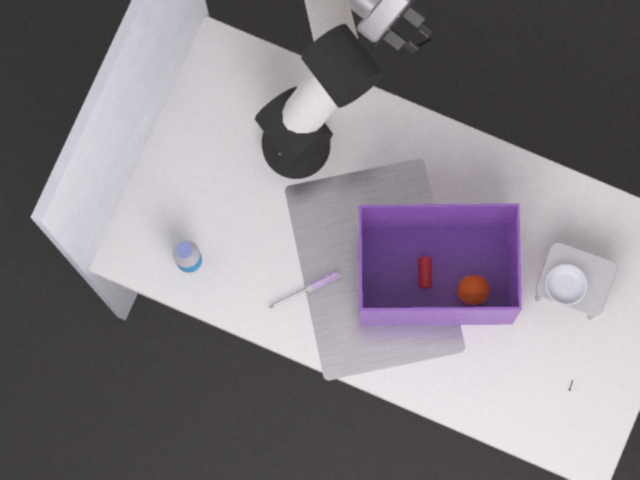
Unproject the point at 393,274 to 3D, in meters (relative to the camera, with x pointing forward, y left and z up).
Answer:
(4.036, -0.144, -0.068)

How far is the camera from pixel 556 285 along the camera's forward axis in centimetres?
393.0

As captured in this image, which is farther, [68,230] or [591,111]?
[591,111]

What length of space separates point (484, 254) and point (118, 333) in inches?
41.97

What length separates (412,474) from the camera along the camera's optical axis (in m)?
4.669

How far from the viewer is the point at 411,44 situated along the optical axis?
13.159 feet

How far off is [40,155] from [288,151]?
1.105m

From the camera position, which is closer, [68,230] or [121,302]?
[68,230]

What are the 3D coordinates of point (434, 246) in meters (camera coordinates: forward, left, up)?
(4.044, -0.225, -0.013)

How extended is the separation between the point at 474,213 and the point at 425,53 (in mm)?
1004

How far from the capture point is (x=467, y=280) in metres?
3.977

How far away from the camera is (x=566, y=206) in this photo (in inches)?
159.72

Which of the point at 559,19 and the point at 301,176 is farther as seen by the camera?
the point at 559,19

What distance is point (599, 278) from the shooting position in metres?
3.935

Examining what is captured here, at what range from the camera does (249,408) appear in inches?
185.04

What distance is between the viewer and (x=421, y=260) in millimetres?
4015

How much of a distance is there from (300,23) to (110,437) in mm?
1066
